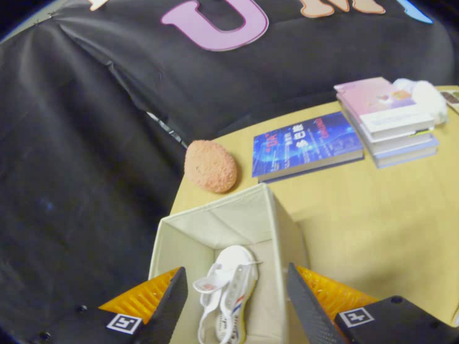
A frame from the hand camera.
**Is a leftward sweep from the image centre the one that risks meeting the blue book near 304,144?**
no

**Which image direction, right or left, takes a centred tool toward the blue book near 304,144?**
right

